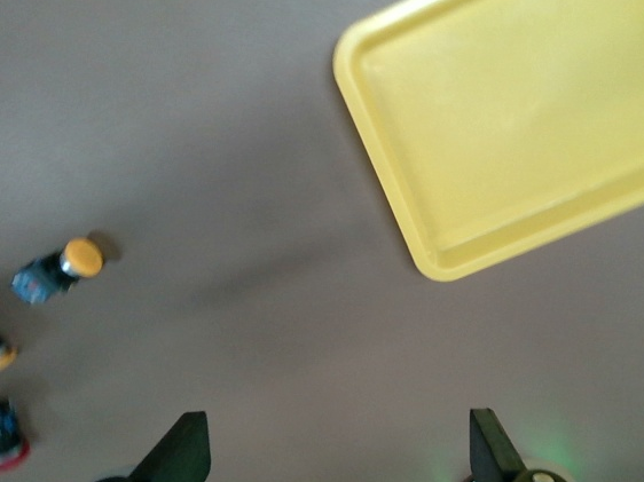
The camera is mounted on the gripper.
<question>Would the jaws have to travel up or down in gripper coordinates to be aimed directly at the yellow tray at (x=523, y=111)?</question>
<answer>up</answer>
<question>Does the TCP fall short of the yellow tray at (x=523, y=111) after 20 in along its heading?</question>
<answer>no</answer>
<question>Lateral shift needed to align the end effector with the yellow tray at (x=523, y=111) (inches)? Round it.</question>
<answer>right 6 in</answer>
